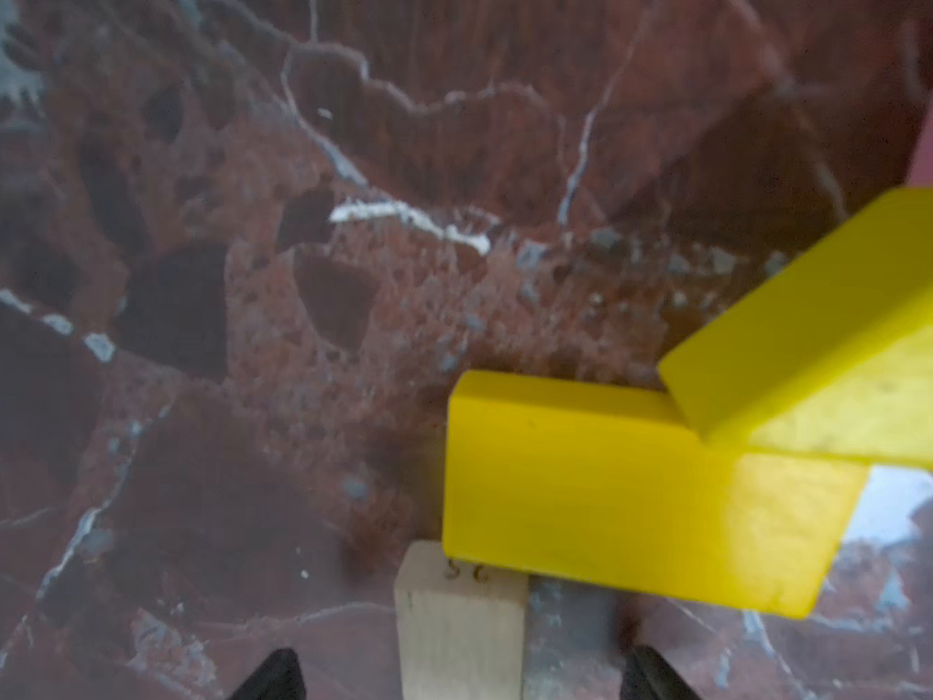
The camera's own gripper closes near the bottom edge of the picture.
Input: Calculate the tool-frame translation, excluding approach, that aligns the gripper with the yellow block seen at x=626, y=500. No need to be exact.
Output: 2 centimetres right; 4 centimetres up
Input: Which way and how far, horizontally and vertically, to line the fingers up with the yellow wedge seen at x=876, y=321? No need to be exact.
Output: 4 centimetres right; 8 centimetres up
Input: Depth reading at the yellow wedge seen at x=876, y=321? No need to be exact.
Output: 4 centimetres
